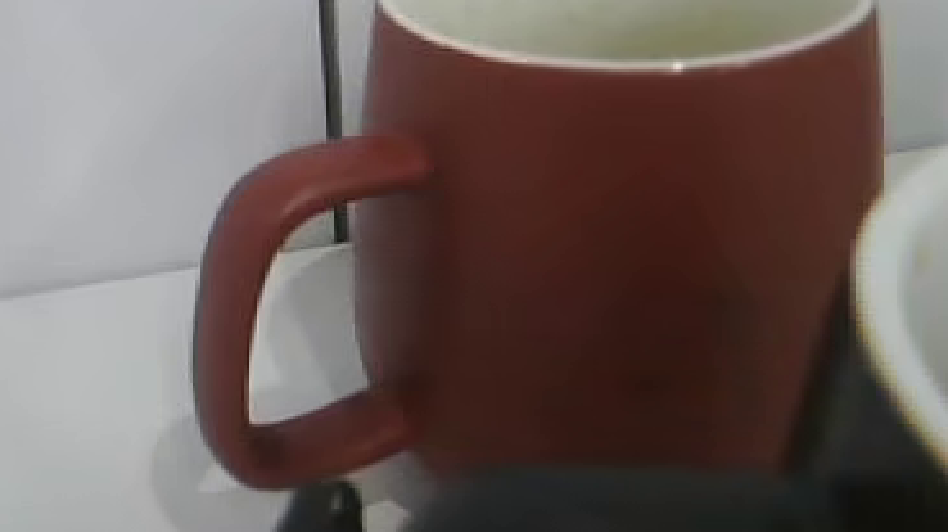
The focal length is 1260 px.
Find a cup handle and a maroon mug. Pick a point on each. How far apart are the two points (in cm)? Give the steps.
Cup handle: pixel (358, 430), depth: about 20.7 cm
Maroon mug: pixel (610, 168), depth: about 17.7 cm
Gap in the image plane: about 5.4 cm
Depth gap = 20.7 - 17.7 = 3.0 cm
Total distance = sqrt(gap in the image plane^2 + depth gap^2) = sqrt(5.4^2 + 3.0^2) = 6.2 cm
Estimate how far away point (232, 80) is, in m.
0.28
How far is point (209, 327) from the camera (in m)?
0.19
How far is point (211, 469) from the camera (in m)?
0.23
